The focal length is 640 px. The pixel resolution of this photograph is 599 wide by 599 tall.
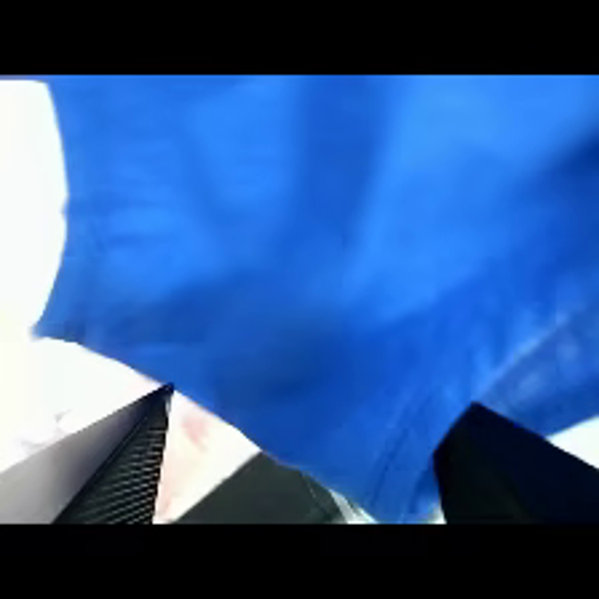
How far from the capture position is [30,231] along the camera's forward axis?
16.2 centimetres

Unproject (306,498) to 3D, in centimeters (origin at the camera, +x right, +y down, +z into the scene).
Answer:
(0.8, 5.5, 18.7)

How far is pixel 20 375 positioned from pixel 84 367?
0.02m

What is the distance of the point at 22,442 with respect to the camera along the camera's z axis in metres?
0.17

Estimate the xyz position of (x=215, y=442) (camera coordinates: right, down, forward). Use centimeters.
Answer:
(-1.8, 3.7, 17.8)

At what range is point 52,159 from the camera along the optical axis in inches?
6.26

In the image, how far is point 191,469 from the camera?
17.8 cm

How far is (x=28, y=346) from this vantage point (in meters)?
0.17

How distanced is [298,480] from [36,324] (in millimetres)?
84

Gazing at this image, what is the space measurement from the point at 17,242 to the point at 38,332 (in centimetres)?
2.4

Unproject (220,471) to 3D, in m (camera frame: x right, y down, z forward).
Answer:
(-0.016, 0.045, 0.180)

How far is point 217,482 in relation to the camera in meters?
0.18

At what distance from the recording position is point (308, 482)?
186mm

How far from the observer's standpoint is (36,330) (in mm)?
165

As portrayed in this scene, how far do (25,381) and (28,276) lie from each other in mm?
27

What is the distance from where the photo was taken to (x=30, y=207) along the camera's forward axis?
0.527ft
